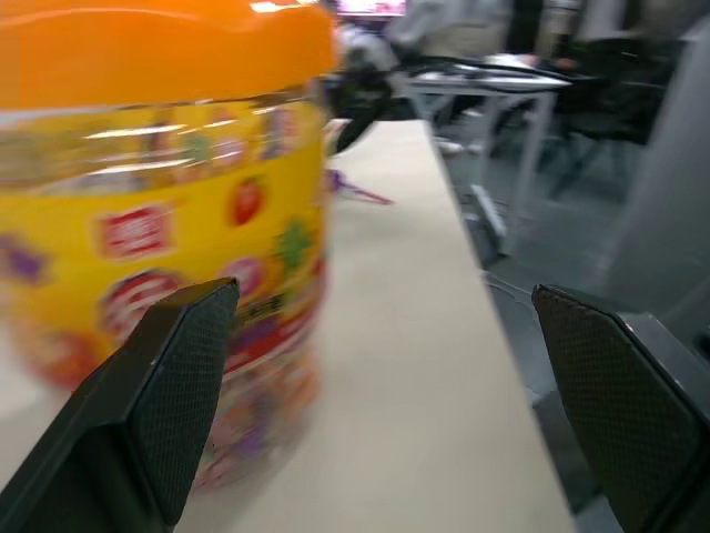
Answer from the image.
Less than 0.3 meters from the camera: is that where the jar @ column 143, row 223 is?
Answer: yes
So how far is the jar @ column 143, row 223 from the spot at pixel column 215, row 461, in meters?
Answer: Approximately 0.132 meters.
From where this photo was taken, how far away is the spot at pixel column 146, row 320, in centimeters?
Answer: Estimated at 7.5 centimeters.
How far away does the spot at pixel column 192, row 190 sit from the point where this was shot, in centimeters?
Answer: Roughly 11.2 centimeters from the viewpoint.
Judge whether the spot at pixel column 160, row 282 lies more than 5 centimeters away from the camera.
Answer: yes
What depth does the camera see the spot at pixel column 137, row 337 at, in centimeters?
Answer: Roughly 7.1 centimeters.
